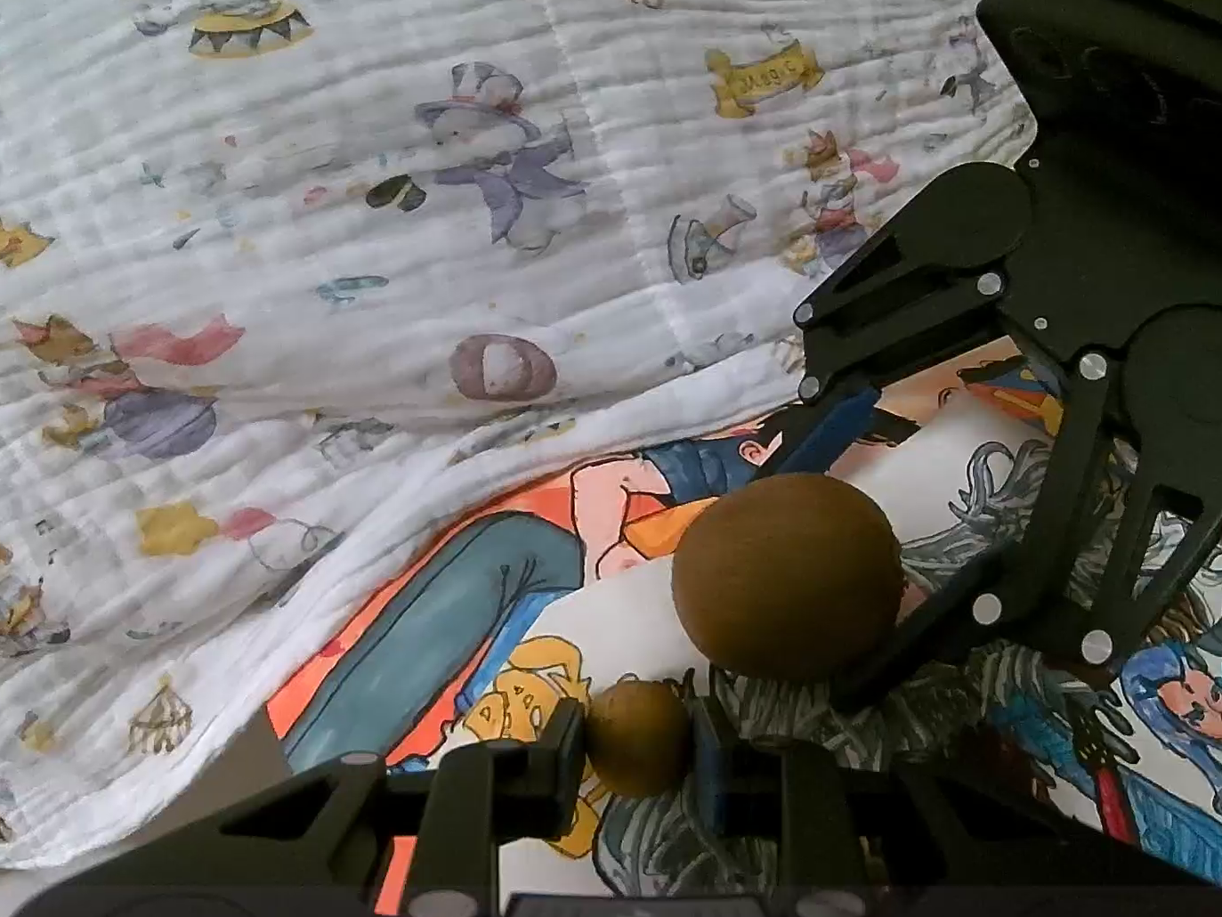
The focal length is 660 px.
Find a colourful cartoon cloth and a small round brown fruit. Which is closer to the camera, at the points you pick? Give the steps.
Colourful cartoon cloth: at (471, 598), depth ≈ 20.8 cm
Small round brown fruit: at (635, 738), depth ≈ 14.9 cm
Depths: 14.9 < 20.8
Closer to the camera: small round brown fruit
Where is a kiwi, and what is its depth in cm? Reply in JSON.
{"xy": [787, 576], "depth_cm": 15.8}
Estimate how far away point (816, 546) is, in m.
0.158
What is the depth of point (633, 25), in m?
0.185
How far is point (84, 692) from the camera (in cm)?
18.1
